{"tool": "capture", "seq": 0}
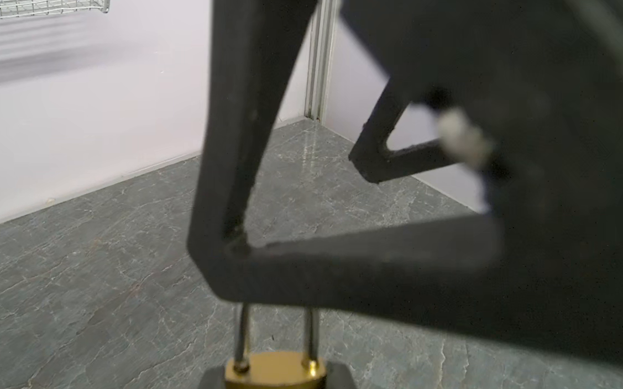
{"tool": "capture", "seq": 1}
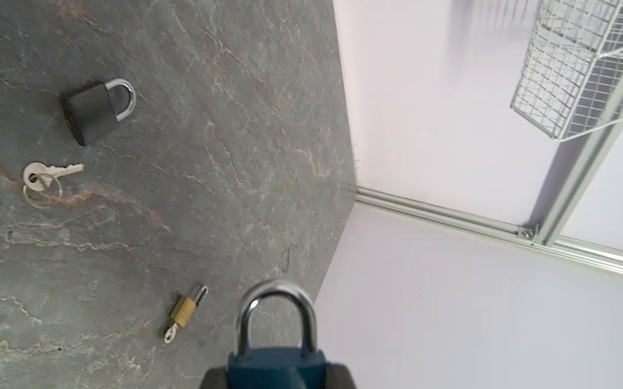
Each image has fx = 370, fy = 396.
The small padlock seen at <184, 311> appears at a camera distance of 368 millimetres.
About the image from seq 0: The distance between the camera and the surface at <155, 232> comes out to 484 millimetres.
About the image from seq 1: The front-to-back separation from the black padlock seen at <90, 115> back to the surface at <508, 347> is 541 millimetres.
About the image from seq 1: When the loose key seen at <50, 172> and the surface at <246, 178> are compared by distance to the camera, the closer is the loose key seen at <50, 172>.
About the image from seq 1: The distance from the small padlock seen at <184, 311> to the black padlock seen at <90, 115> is 215 millimetres.
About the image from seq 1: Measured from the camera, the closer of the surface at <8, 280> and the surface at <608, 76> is the surface at <8, 280>.
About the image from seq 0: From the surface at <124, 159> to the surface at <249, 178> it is 598 millimetres.
